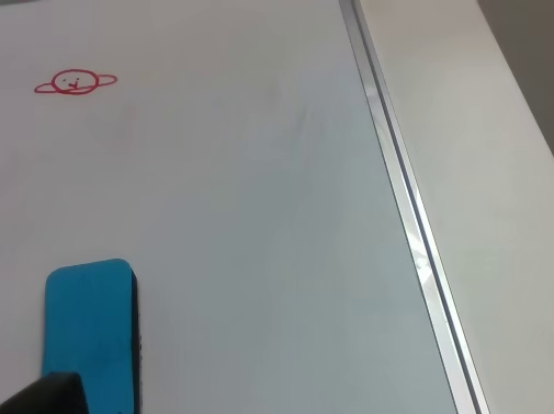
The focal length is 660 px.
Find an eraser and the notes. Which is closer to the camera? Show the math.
Eraser: pixel (91, 345), depth ≈ 40.0 cm
Notes: pixel (72, 82), depth ≈ 58.1 cm
Compare the depths: 40.0 < 58.1
Closer to the camera: eraser
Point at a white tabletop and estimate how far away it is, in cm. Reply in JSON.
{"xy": [527, 219], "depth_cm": 46.8}
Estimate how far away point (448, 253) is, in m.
0.451
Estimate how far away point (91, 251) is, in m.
0.461
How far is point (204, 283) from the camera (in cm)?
44.1
